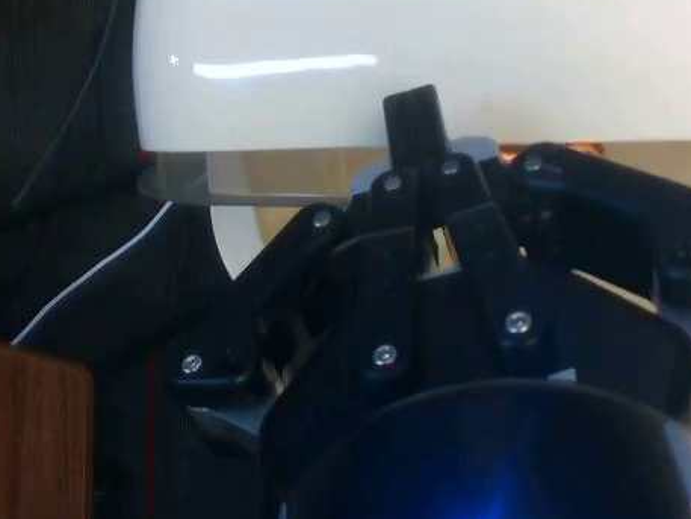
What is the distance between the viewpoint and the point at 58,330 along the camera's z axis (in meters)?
1.689

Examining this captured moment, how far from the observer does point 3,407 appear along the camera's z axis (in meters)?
0.777

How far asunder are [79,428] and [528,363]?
2.220 feet

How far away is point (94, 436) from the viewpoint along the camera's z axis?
769mm

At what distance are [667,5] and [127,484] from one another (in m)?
1.650

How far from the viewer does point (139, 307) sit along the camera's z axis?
1.613 m

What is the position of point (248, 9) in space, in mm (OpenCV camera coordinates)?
(-28, -73, 268)

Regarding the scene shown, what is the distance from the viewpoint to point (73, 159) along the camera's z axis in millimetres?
1532

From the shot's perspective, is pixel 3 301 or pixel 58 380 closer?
pixel 58 380

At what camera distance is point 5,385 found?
770 millimetres

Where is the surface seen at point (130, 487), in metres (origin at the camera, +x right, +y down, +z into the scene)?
(-0.409, 0.435, 1.738)

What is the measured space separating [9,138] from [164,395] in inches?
21.02

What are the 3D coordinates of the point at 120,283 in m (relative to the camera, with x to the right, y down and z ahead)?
(-0.399, 0.043, 1.612)

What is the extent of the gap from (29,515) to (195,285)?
78.2 cm

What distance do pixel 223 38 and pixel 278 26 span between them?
1.8 centimetres

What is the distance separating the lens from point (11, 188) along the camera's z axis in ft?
5.386

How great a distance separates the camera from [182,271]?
1.562 m

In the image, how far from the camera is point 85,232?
1575 mm

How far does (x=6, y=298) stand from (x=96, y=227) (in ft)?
0.877
